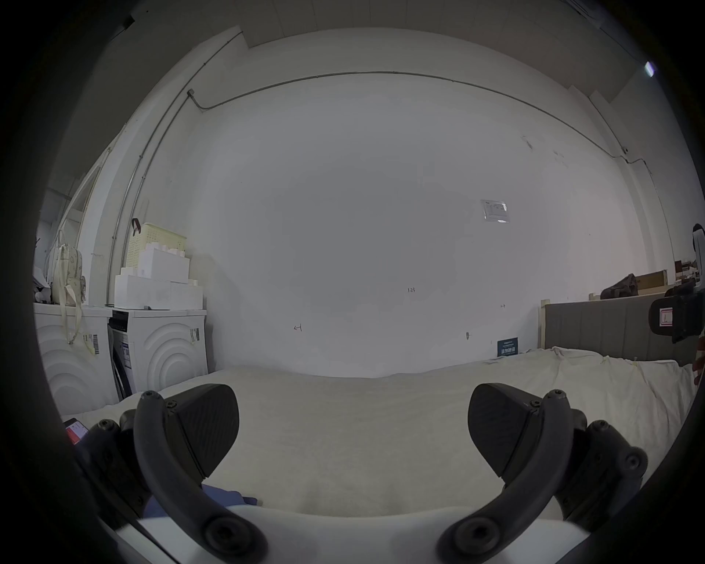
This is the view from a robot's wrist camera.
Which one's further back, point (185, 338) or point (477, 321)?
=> point (477, 321)
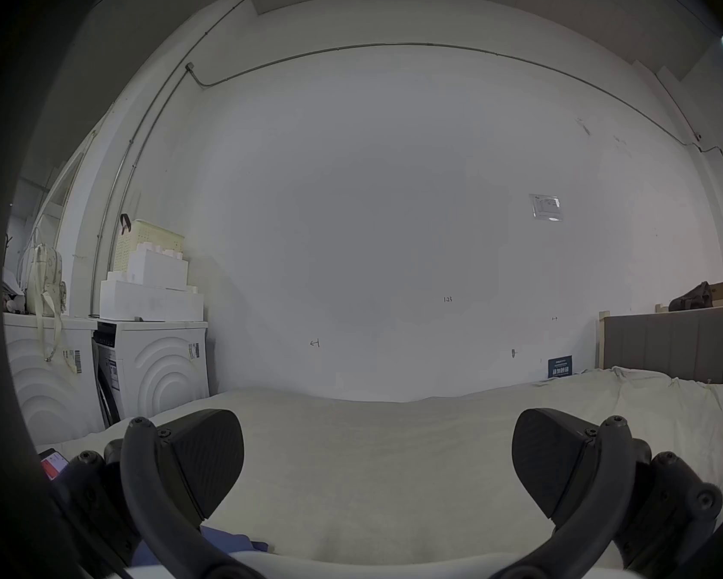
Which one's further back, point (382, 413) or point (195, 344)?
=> point (195, 344)
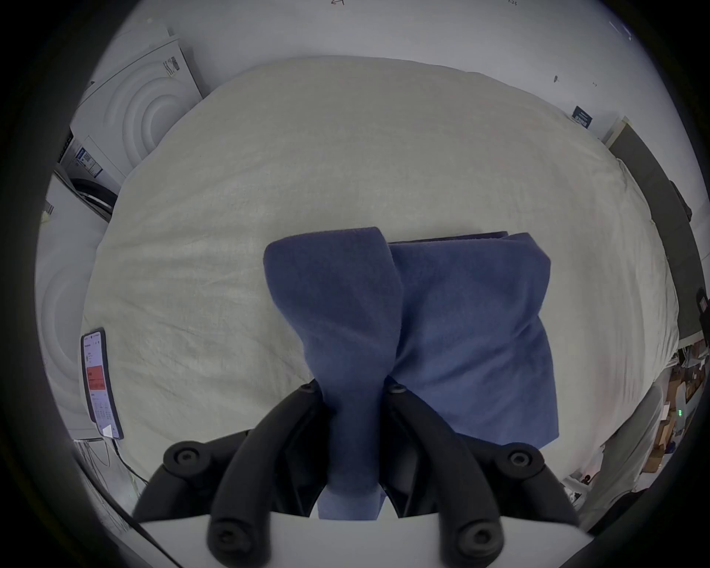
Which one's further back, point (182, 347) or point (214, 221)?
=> point (214, 221)
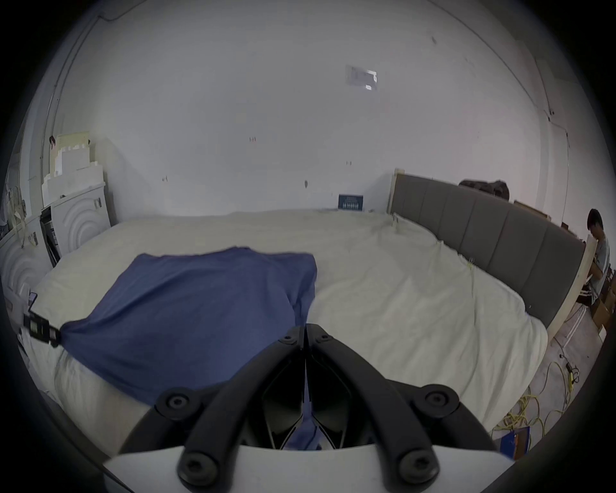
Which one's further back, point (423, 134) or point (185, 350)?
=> point (423, 134)
